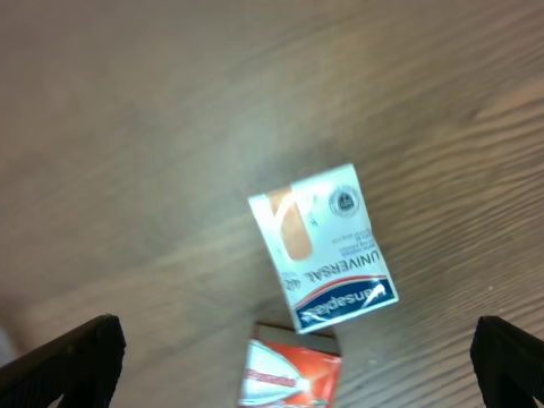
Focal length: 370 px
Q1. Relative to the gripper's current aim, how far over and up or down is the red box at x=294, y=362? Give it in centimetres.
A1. right: 0 cm; down: 16 cm

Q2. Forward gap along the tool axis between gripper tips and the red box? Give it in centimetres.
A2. 13 cm

